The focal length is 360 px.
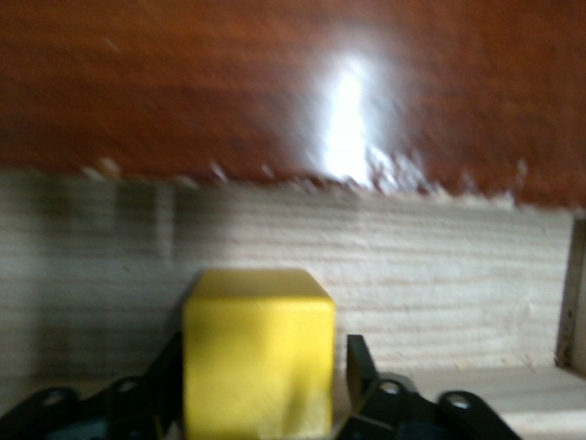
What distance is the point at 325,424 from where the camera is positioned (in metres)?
0.123

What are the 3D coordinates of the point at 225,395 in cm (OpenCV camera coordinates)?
(-2.3, 5.8, 11.8)

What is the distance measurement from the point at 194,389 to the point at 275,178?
0.083 meters

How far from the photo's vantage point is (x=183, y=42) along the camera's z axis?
0.225 ft

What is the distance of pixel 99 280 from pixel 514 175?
15.9cm

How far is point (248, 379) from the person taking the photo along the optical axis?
11.9 centimetres

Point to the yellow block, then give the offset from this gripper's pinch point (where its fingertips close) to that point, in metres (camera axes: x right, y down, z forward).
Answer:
(259, 354), offset (-0.001, -0.015, -0.044)

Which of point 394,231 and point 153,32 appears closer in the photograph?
point 153,32

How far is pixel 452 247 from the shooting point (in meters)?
0.180

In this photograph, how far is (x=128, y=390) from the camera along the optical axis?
109 millimetres

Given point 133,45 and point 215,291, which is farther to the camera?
point 215,291

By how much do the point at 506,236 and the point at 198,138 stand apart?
17.5 centimetres

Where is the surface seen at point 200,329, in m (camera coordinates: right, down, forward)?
(-0.031, 0.036, 0.116)

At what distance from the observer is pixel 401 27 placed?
7.6 cm

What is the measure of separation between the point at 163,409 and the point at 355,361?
2.75 inches

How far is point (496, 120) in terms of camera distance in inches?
3.17

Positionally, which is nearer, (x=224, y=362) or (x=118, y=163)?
(x=118, y=163)

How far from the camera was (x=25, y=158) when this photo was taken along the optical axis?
65 millimetres
